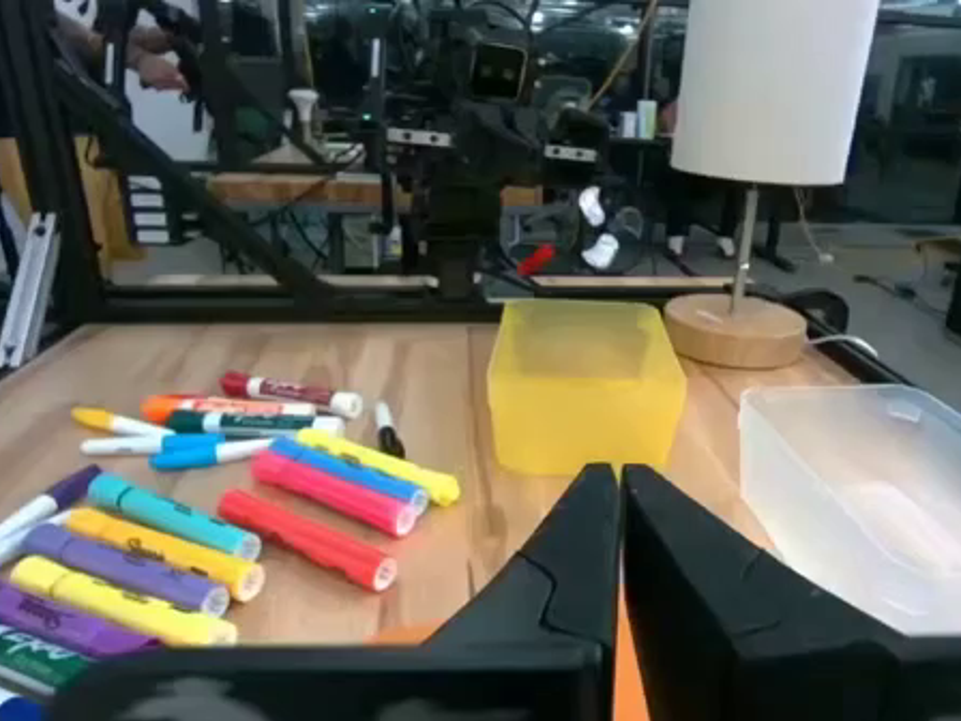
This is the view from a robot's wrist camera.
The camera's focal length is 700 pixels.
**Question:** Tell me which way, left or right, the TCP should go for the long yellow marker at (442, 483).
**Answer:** Left

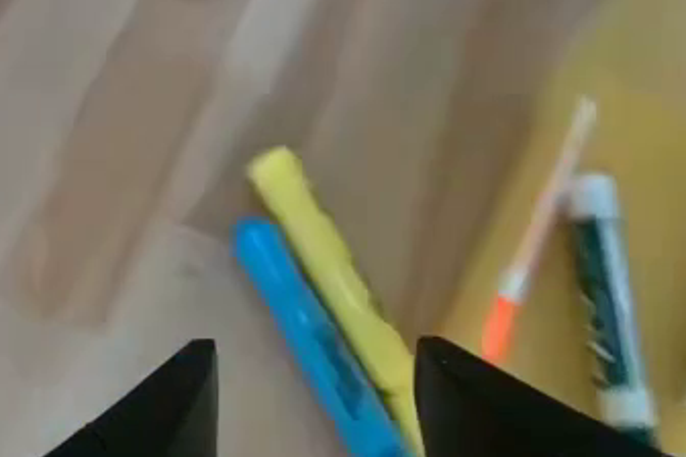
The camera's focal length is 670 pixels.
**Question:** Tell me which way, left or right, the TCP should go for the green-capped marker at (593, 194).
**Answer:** Right

